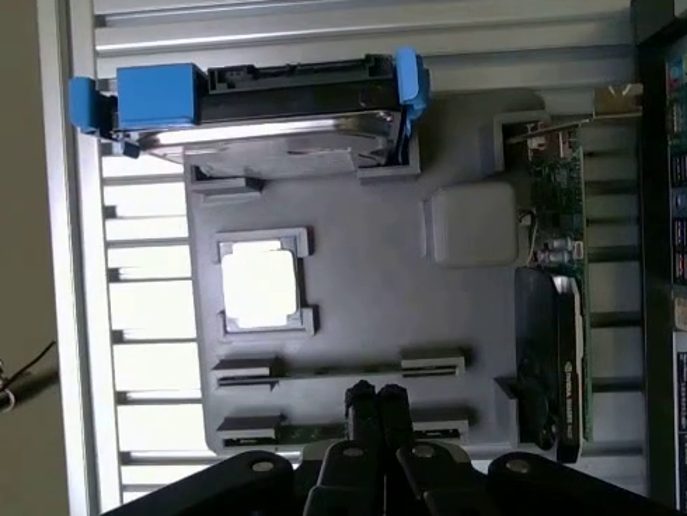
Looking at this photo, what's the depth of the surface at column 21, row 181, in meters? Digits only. 1.225
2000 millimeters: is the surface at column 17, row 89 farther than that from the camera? no
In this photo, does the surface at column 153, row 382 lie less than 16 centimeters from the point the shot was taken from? no
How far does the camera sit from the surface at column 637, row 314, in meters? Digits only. 0.328
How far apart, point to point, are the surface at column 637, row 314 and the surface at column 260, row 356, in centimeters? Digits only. 22.7
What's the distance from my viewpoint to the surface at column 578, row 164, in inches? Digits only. 9.6
